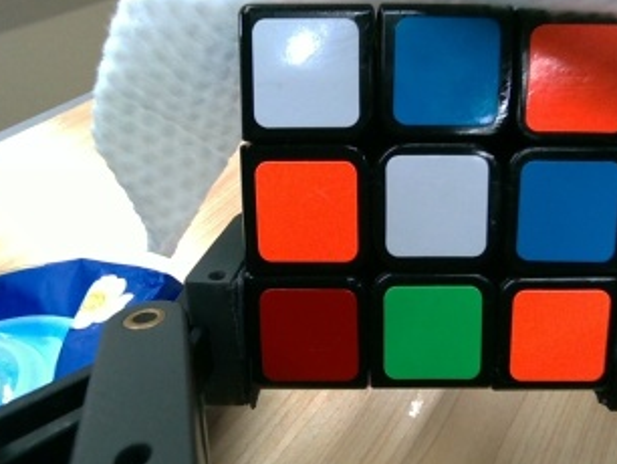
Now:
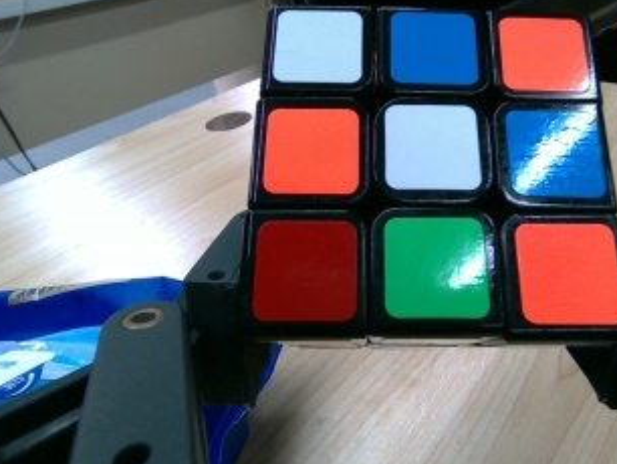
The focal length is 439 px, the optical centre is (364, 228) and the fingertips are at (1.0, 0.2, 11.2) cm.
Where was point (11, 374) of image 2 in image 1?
out of view
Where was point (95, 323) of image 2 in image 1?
[10, 316]
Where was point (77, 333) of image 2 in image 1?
out of view
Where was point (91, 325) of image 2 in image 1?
[6, 318]
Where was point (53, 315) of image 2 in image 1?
out of view
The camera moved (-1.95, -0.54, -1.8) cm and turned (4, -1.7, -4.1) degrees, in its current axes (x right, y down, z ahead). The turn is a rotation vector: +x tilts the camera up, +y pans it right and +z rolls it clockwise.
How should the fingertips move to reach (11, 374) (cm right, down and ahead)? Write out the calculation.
Match in image 1: out of view, so can't triangulate
Depth by eye: about 14.8 cm
Right of the camera: about -12.1 cm
Down from the camera: about 5.0 cm
Offset = (right, down, depth) - fingertips = (-12.1, 5.0, 14.8) - (1.0, 0.2, 11.2) = (-13.1, 4.8, 3.6) cm
Between the fingers? no
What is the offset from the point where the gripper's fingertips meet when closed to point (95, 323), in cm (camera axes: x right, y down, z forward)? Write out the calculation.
Match in image 1: (10, 316)
Lens distortion: small
Corrected for the turn = (10, 316) rotated by (-4, 1.7, 4.1) degrees = (20, 321)
Shift in x = 20 - 95 = -75 px
Pixels from centre = 20 - 364 = -344 px
Depth = (focal length * move right - pixels from centre * move ahead) / shift = (439 * (-1.95) - (-344) * (-1.8)) / (-75) = (-856.05 - 619.2) / (-75) = -1475.25 / (-75) = 19.7 cm
Right of the camera = (x - centre x) * depth / focal length = (95 - 364) * 19.7 / 439 = -12.1 cm
Down from the camera = (y - centre y) * depth / focal length = (323 - 228) * 19.7 / 439 = 4.3 cm
Offset = (right, down, depth) - fingertips = (-12.1, 4.3, 19.7) - (1.0, 0.2, 11.2) = (-13.1, 4.1, 8.5) cm
Between the fingers? no
